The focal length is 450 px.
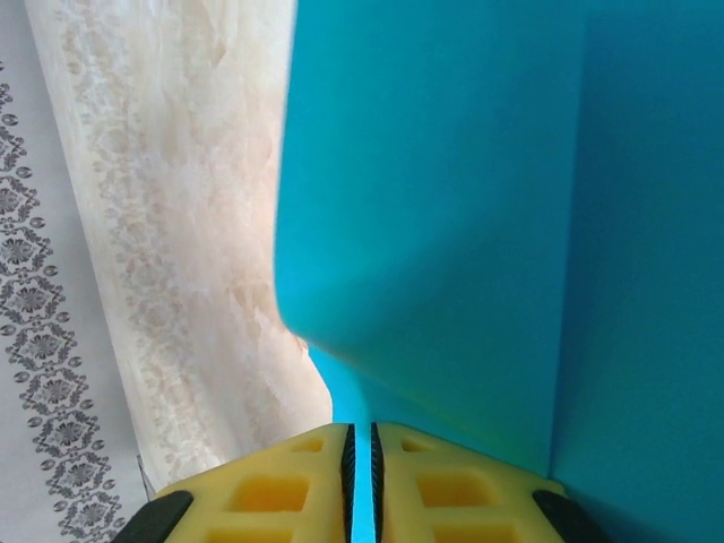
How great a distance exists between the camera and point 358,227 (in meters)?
0.09

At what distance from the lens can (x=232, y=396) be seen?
189mm

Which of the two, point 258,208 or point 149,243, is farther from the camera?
point 149,243

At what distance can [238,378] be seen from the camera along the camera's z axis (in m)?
0.18

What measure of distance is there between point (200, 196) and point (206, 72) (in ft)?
0.15

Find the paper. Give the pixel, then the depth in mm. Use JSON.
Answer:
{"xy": [453, 204], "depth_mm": 68}

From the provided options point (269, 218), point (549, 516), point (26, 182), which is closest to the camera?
point (549, 516)

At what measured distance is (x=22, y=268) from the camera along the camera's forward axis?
1.710ft

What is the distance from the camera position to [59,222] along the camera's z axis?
1.764 feet

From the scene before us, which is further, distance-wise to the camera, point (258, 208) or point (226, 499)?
point (258, 208)

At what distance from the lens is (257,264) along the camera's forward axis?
13.7 centimetres

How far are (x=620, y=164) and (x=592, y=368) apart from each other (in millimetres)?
26

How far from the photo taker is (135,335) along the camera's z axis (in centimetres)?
37.1

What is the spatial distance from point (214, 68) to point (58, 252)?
0.53m

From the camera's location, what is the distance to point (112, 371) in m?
0.58

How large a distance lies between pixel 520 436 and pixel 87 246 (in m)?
0.61

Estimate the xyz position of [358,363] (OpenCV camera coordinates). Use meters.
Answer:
(-0.001, 0.019, 0.096)

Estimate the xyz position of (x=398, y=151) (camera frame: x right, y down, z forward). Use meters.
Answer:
(0.006, -0.021, 0.074)
